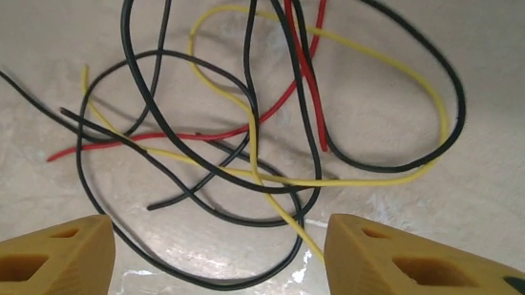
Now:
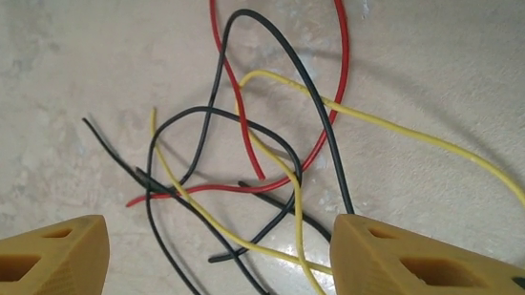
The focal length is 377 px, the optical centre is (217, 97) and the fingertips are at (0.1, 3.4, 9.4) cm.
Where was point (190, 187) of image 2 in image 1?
[133, 136]
